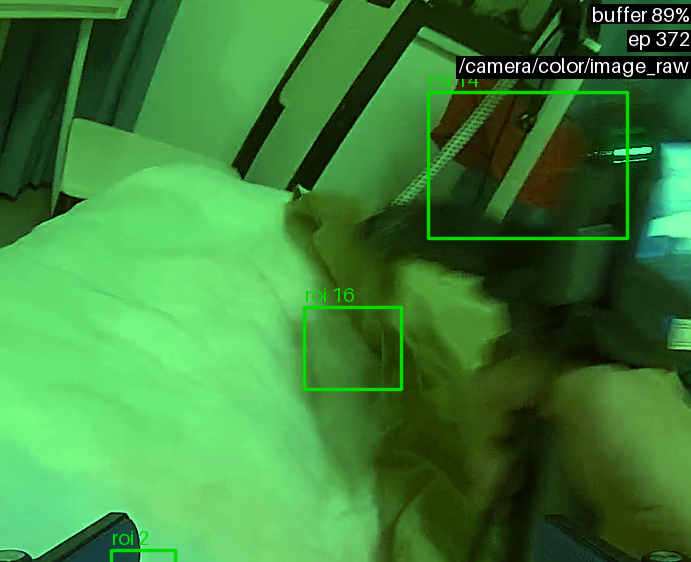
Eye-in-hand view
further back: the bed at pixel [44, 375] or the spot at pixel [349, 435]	spot at pixel [349, 435]
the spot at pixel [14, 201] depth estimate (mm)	1705
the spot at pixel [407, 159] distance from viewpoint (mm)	1611
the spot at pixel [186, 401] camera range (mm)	284
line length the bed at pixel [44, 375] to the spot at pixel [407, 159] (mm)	1439
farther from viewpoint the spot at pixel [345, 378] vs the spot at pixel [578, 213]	spot at pixel [345, 378]
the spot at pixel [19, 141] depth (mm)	1660
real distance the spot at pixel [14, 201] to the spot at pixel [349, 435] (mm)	1757
